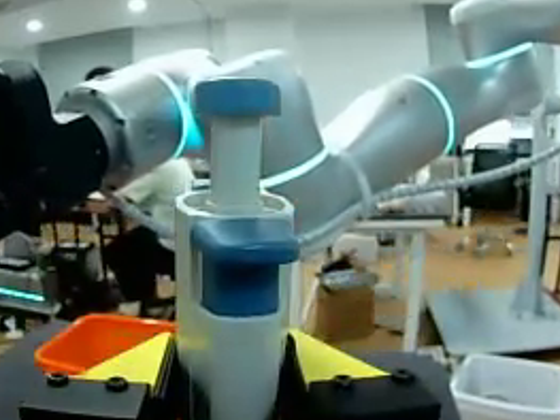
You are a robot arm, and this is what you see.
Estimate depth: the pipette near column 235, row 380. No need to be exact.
9 cm
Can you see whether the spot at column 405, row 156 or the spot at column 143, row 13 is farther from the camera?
the spot at column 143, row 13
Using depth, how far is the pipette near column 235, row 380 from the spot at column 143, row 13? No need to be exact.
533 cm
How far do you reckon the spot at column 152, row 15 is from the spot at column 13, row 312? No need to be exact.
382 cm
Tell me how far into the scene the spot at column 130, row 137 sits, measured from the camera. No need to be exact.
34 cm
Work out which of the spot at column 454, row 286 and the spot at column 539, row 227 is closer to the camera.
the spot at column 539, row 227
